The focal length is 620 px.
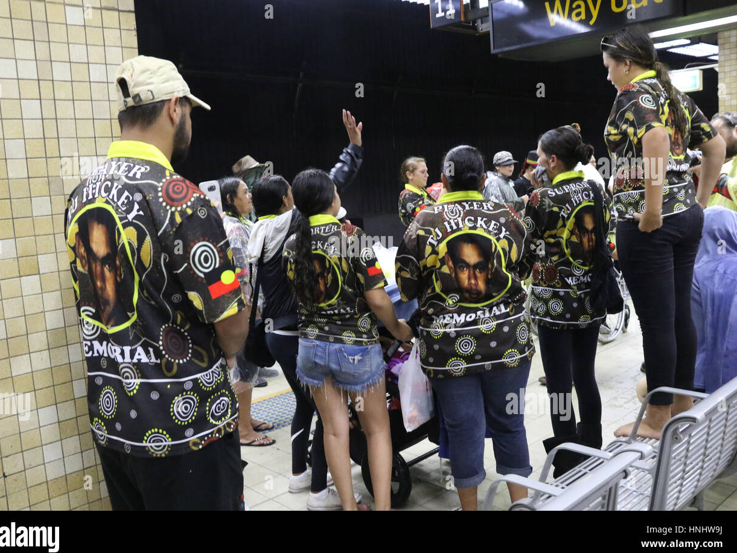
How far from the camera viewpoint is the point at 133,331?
141 centimetres

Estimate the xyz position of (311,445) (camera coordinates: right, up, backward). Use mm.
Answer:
(-281, -835, -3050)

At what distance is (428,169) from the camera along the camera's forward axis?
10685 millimetres

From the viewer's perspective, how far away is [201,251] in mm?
1389

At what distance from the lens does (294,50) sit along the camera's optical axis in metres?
8.16

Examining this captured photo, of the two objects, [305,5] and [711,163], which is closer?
[711,163]

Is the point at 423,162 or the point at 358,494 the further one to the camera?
the point at 423,162

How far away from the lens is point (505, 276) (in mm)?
2298

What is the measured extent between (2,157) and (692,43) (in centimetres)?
1453

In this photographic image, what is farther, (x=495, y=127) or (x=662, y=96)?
(x=495, y=127)

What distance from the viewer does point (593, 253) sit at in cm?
271

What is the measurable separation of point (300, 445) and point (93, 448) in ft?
3.51

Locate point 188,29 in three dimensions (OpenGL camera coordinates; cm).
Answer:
(-203, 278, -692)

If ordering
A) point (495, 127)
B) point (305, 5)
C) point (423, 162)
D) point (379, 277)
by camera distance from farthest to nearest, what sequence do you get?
point (495, 127), point (305, 5), point (423, 162), point (379, 277)

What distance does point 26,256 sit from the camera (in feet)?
6.87

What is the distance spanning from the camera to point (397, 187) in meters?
9.83

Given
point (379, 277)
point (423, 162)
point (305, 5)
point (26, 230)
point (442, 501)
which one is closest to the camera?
point (26, 230)

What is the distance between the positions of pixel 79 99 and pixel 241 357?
5.98 feet

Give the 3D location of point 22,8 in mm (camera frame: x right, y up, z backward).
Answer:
(-1142, 884, -2017)

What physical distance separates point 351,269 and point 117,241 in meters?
1.19

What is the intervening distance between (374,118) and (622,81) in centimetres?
735

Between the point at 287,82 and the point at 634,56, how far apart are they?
20.8 ft

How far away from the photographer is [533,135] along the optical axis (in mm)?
12567
